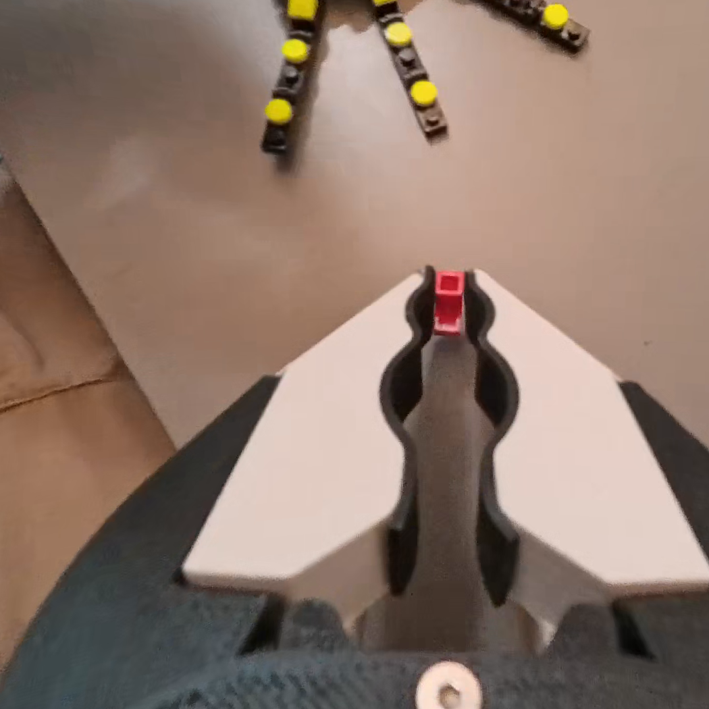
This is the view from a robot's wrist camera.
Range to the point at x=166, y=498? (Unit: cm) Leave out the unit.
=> 8.0
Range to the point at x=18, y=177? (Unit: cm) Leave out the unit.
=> 20.2
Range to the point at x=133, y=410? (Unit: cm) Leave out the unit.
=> 24.4
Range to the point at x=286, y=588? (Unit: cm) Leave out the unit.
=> 6.7
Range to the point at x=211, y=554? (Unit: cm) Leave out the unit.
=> 7.2
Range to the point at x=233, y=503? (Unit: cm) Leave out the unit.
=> 7.8
